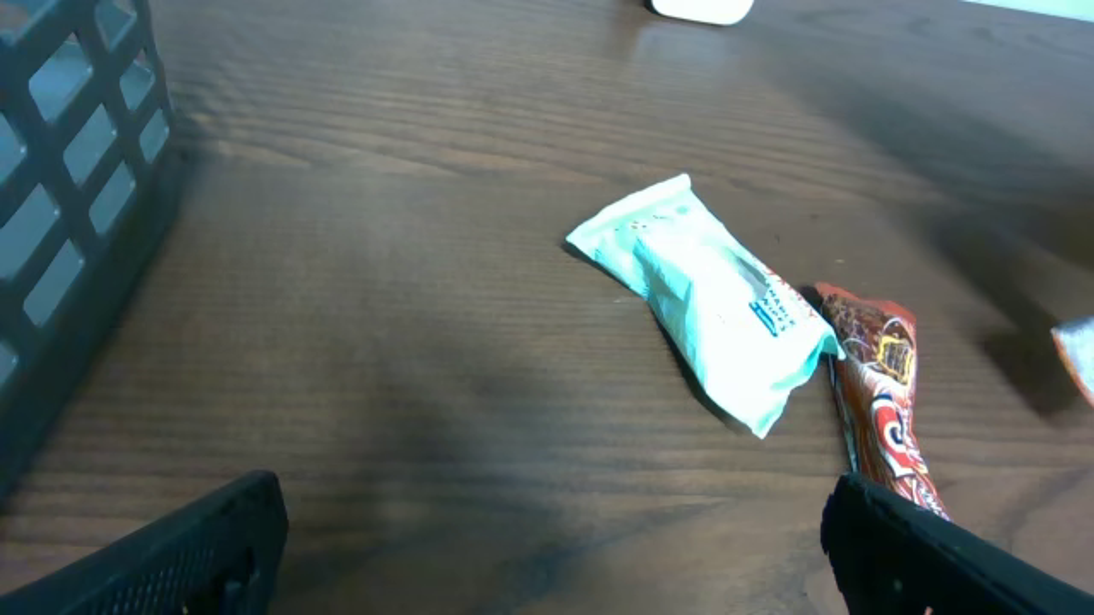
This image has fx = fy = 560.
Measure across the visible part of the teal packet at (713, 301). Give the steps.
True size ≈ 11.7 cm
Edges: (618, 202), (794, 386)
Size in pixels = √((794 − 618)² + (386 − 202)²) = 255 px
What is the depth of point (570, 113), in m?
0.35
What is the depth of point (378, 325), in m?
0.23
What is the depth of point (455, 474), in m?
0.20
